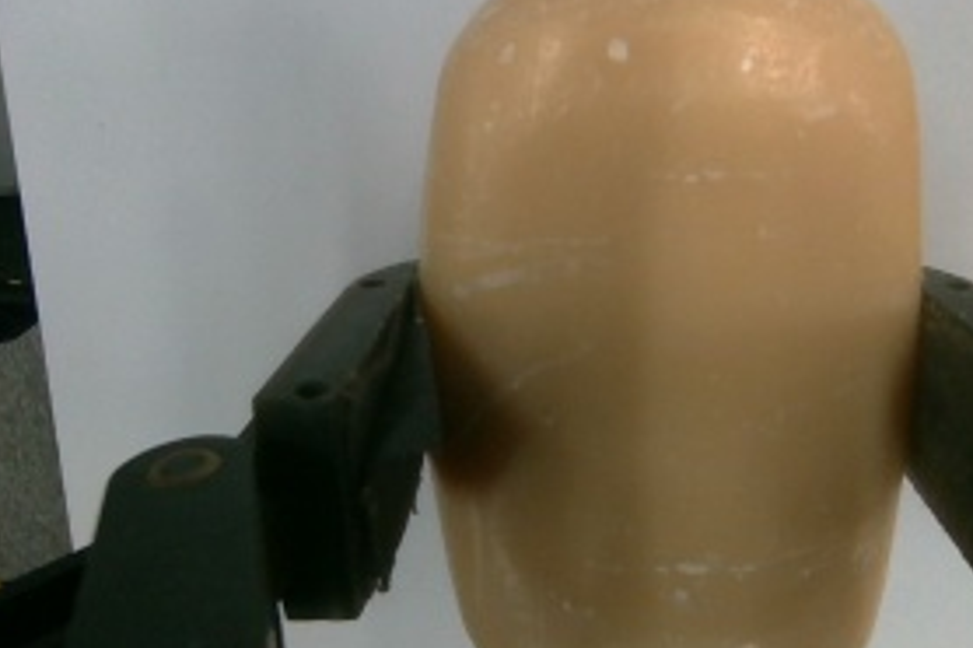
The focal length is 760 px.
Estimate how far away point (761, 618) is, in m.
0.084
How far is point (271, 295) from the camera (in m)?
0.164
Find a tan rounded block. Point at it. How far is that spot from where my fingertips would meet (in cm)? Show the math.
Where the fingertips would meet: at (647, 306), depth ≈ 11.2 cm
Tan rounded block: at (673, 218), depth ≈ 7.5 cm
Ahead = object depth - fingertip depth = 7.5 - 11.2 = -3.7 cm
Right of the fingertips ≈ 0.0 cm
Down from the fingertips ≈ -1.1 cm
Straight-line distance = √(ahead² + right² + down²) = √((-3.7)² + 0.0² + (-1.1)²) = 3.9 cm
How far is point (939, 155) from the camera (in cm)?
15.1
